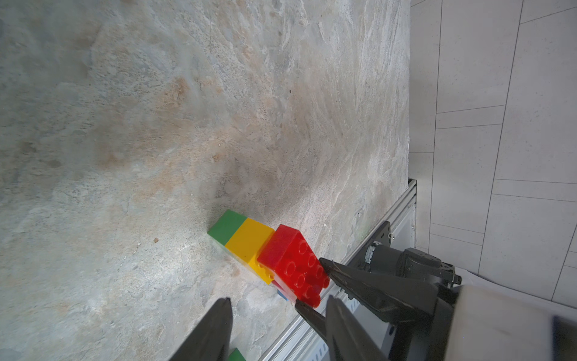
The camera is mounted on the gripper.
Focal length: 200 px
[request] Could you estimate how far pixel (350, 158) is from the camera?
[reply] 37.0 cm from the camera.
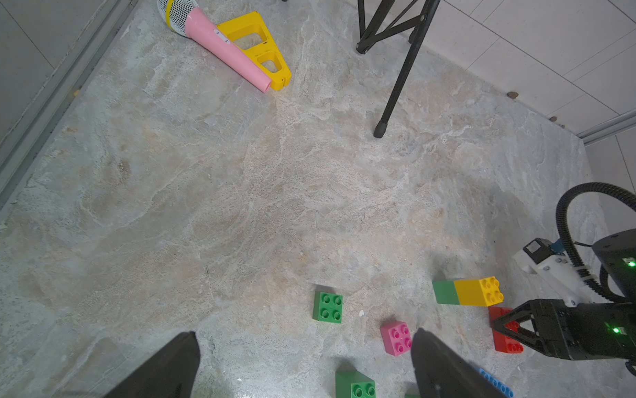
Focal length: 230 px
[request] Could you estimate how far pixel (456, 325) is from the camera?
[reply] 36.1 cm from the camera.
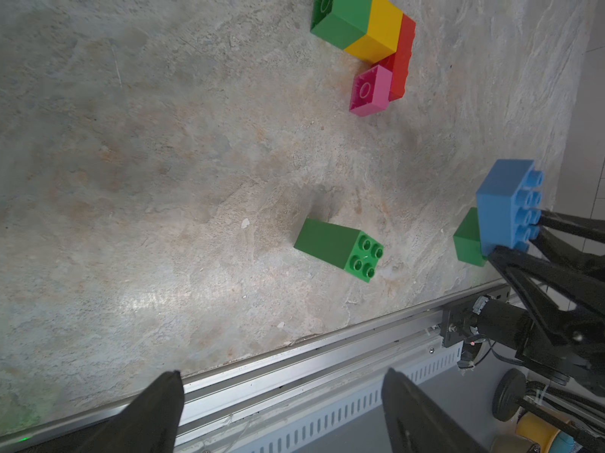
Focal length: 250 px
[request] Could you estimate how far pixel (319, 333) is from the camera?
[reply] 29.2 cm from the camera.
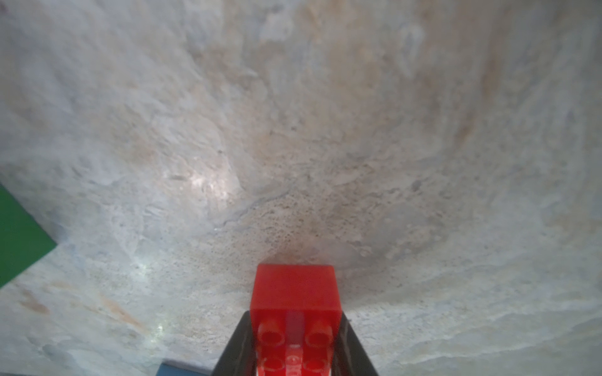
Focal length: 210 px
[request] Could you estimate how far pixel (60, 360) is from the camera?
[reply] 12.9 cm from the camera.
